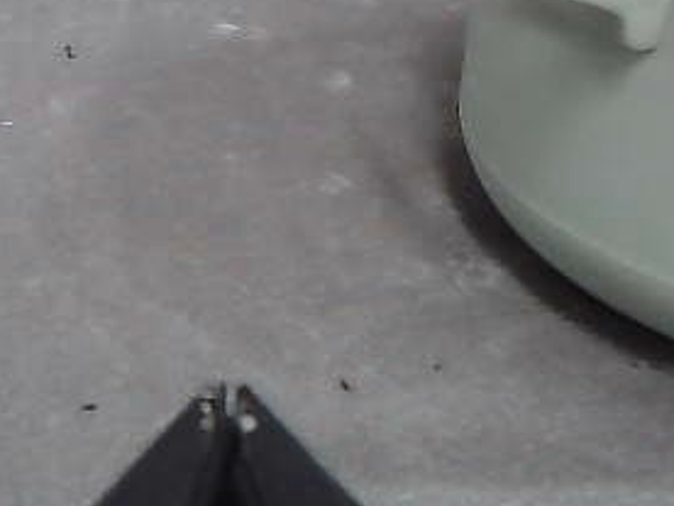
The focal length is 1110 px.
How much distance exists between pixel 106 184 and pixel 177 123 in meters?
0.05

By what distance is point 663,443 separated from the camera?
30.2 cm

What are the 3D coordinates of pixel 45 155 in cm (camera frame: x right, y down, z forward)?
(-11.5, -3.8, 42.7)

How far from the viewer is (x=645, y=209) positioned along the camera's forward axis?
295mm

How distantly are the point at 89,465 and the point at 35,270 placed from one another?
0.311 ft

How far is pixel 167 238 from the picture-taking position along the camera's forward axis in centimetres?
38.1

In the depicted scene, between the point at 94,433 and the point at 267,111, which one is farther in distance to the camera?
the point at 267,111

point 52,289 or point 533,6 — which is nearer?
point 533,6

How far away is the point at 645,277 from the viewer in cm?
30.5

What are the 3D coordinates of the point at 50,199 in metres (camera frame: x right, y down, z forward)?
(-0.106, -0.020, 0.401)

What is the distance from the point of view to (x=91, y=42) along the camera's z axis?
1.698 ft

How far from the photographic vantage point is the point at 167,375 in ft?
1.05

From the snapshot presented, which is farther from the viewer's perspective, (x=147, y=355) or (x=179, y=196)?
(x=179, y=196)

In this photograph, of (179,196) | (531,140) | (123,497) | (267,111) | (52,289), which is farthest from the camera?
(267,111)

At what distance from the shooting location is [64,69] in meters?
0.49

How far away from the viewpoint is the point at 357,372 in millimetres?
324

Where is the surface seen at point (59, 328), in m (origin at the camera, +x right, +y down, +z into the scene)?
(-0.086, 0.024, 0.338)

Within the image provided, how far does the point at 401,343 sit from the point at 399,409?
2.9cm

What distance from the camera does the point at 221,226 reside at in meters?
0.39

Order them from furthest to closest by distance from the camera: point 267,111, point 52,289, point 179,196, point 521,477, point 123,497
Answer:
point 267,111, point 179,196, point 52,289, point 521,477, point 123,497

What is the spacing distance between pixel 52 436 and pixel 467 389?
116 millimetres

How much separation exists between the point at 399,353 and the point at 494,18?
102mm

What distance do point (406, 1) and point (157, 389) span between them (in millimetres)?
304
